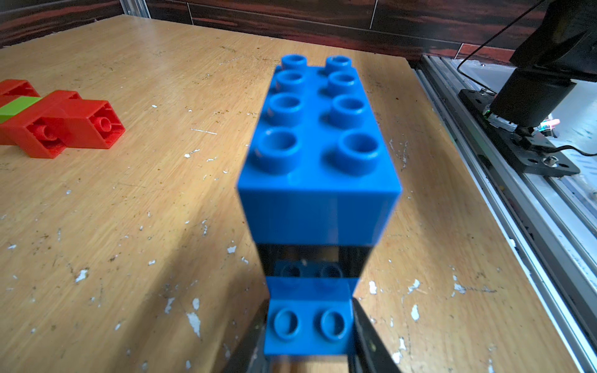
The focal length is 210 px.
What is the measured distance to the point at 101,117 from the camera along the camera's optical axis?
0.659 feet

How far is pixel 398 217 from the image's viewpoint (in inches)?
7.51

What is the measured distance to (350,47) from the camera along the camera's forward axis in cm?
52.5

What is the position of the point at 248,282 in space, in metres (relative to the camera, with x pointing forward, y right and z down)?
(0.140, -0.038, 0.059)

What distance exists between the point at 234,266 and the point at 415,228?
0.152 metres

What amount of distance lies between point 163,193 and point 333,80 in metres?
0.177

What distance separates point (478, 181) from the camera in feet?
0.843

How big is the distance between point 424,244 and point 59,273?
25.9 cm

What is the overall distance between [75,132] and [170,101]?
0.108 meters

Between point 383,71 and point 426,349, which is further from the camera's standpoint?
point 383,71

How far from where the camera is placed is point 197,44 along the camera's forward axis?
1.392 feet

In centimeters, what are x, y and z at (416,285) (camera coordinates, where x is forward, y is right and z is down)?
(15.1, 8.0, 6.6)

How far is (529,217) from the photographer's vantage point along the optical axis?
21.4 centimetres

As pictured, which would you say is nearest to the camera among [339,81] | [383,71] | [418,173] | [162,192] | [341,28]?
[339,81]

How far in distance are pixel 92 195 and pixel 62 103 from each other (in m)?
0.095

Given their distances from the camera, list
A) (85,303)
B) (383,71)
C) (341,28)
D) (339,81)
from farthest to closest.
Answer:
(341,28)
(383,71)
(85,303)
(339,81)

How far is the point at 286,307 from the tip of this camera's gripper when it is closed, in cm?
2.4

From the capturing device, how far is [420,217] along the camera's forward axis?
194 millimetres

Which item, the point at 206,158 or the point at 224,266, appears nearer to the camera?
the point at 224,266

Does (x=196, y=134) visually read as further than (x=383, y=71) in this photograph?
No

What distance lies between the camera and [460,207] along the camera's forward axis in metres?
0.207

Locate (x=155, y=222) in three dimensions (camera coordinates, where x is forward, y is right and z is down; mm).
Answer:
(161, -116, 25)

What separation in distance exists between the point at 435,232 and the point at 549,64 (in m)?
0.247

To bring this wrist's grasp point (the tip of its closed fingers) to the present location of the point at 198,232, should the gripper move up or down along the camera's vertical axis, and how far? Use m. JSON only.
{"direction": "up", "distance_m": 0.019}

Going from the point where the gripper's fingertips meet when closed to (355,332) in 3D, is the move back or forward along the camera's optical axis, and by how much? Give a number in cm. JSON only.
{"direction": "back", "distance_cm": 2.1}

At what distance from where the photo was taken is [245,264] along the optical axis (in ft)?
0.484

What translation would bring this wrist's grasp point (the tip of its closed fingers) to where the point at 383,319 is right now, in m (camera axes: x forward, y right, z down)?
(0.039, 0.050, 0.029)
